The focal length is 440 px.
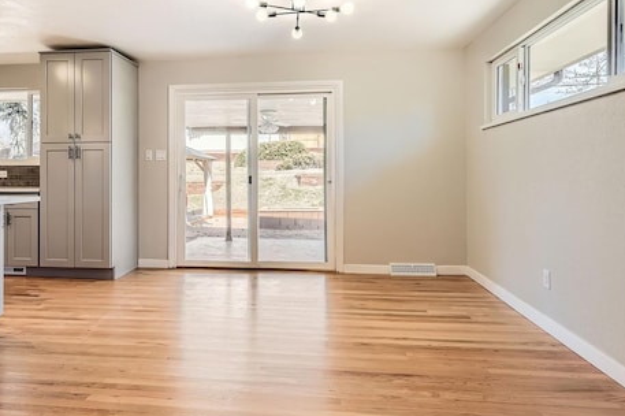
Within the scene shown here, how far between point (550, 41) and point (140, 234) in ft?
13.9

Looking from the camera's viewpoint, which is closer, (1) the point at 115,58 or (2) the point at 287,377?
(2) the point at 287,377

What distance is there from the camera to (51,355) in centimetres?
245

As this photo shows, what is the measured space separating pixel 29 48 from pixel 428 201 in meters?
4.37

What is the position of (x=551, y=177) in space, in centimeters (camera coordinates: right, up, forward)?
(153, 21, 296)

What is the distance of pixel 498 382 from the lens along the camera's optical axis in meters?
2.32

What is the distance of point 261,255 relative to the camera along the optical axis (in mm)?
4882

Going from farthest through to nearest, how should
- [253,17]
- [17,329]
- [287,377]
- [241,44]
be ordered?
[241,44] > [253,17] > [17,329] > [287,377]

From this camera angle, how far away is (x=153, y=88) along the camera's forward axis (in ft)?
15.4

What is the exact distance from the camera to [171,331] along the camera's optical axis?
2.88m

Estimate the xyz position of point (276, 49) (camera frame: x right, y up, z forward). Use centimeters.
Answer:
(-37, 163, 439)

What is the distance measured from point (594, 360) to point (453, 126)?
2668 millimetres

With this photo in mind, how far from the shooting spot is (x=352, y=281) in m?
4.39

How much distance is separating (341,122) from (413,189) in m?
1.03

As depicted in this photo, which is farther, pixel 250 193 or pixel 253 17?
pixel 250 193

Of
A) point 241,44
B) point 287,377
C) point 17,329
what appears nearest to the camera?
point 287,377

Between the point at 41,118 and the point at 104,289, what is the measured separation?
6.08ft

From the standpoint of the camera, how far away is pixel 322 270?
4800mm

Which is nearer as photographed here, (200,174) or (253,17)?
(253,17)

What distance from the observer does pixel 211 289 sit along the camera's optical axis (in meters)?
3.96

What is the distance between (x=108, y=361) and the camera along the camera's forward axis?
2390 millimetres

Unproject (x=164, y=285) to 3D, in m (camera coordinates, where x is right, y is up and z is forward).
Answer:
(-1.41, -0.73, 4.09)

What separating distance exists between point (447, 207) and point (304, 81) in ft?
6.57
